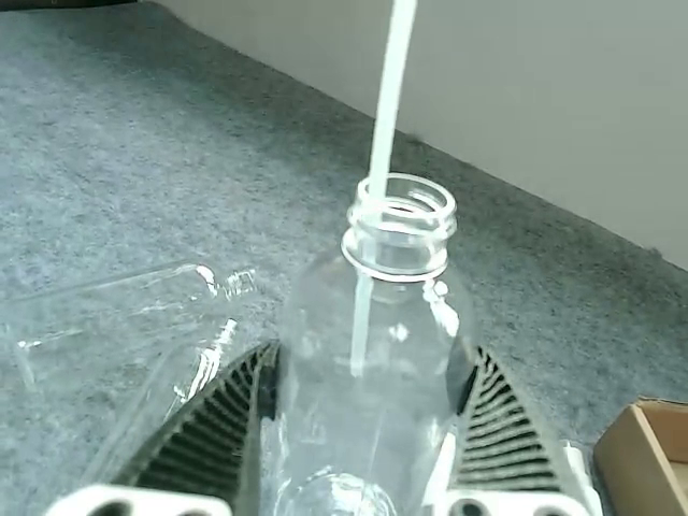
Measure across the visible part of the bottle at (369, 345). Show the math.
Physical size ≈ 4.5 cm
Edge pixels: (284, 342), (470, 350)
Size in pixels = √((470 − 284)² + (350 − 342)²) = 186 px
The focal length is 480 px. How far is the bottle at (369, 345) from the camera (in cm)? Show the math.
Distance = focal length × physical size / size in pixels = 480 × 4.5 / 186 = 11.6 cm
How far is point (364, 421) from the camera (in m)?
0.116
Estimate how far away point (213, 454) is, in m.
0.091
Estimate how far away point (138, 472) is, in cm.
8.0
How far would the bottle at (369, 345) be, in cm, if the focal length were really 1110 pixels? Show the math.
Distance = focal length × physical size / size in pixels = 1110 × 4.5 / 186 = 26.9 cm
